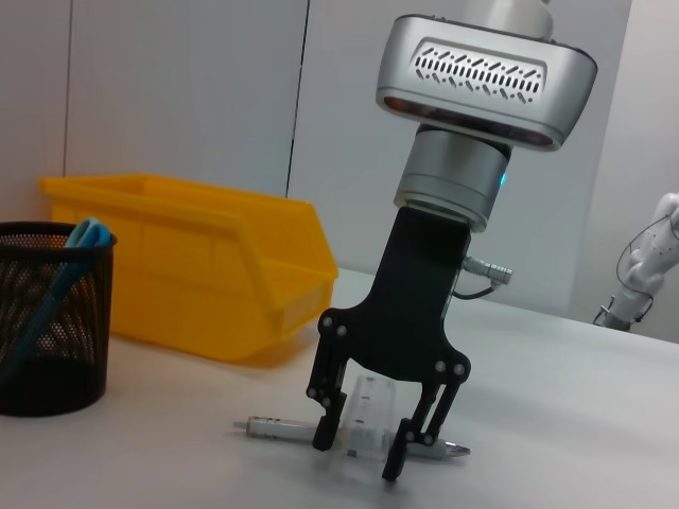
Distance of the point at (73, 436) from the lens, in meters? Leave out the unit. 0.38
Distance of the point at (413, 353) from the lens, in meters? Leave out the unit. 0.34
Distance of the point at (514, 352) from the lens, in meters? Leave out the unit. 0.64
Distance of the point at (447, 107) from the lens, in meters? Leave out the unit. 0.30
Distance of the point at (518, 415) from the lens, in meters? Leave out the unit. 0.49
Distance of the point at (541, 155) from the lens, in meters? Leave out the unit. 0.80
